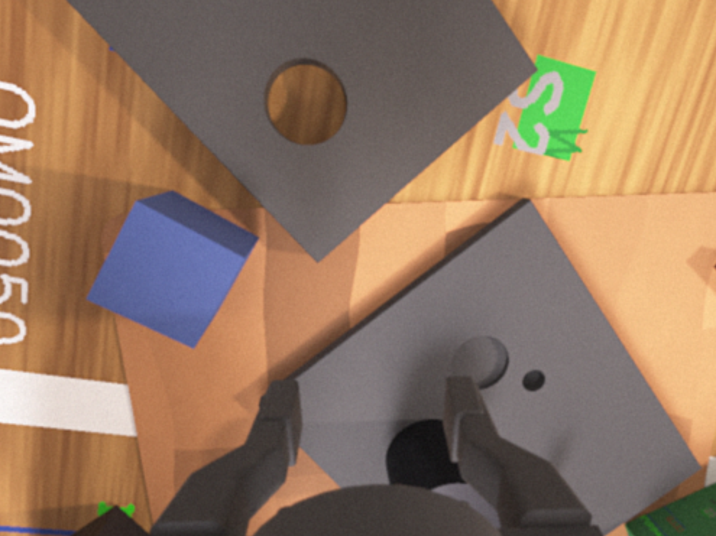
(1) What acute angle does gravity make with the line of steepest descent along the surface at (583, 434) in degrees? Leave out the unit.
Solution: 90
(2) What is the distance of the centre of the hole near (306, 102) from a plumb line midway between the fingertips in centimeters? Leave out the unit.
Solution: 9.8
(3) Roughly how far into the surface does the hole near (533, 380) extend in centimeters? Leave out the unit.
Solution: 0.7
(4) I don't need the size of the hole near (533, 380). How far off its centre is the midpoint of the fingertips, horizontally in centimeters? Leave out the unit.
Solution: 9.5
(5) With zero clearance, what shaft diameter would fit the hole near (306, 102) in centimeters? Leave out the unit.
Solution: 3.2
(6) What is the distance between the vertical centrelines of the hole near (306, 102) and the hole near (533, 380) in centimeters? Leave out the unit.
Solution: 17.0
